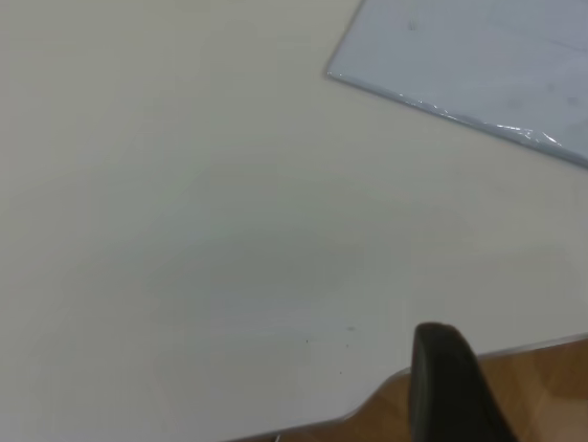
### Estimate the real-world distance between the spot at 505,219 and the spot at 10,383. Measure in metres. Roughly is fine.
0.38 m

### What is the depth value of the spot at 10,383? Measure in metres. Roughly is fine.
0.43 m

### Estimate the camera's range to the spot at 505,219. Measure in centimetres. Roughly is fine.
50 cm

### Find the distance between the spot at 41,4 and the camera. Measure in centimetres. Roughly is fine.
59 cm

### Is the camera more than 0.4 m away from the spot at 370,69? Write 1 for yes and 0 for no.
1

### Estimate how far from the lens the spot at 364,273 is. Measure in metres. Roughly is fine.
0.47 m

